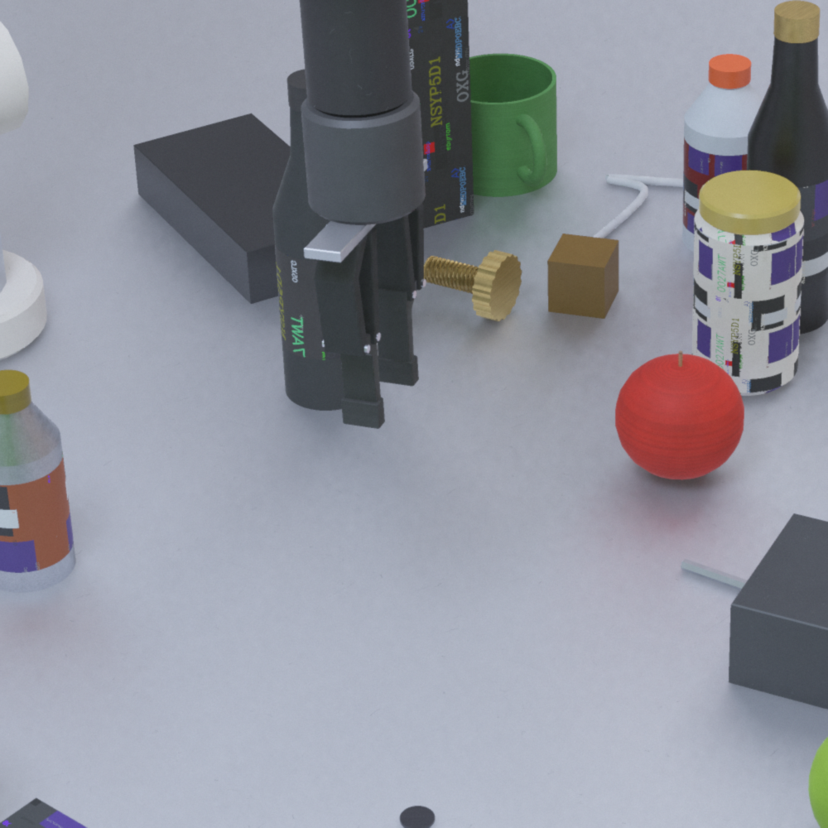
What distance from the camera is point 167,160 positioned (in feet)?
7.020

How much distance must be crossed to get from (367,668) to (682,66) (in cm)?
83.6

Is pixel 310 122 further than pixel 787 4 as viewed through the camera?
No

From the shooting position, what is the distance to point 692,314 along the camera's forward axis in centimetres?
200.5

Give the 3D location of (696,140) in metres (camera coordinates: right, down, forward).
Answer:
(0.201, -0.194, 2.031)

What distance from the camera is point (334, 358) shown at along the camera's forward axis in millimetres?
1894

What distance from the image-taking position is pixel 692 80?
2.320 meters

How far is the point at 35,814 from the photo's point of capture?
4.953ft

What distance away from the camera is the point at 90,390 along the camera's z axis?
194.8cm

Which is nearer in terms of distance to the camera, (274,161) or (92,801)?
(92,801)

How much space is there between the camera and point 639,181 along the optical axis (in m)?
2.163

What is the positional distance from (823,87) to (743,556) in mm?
662

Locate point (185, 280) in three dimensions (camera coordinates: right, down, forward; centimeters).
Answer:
(-16.6, -9.7, 207.3)

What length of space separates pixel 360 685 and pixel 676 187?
0.646 m

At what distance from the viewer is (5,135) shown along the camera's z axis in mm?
2282

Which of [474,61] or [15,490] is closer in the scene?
[15,490]

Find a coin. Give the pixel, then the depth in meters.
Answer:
(417, 817), 1.556 meters

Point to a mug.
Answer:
(512, 124)

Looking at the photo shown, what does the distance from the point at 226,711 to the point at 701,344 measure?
453 mm
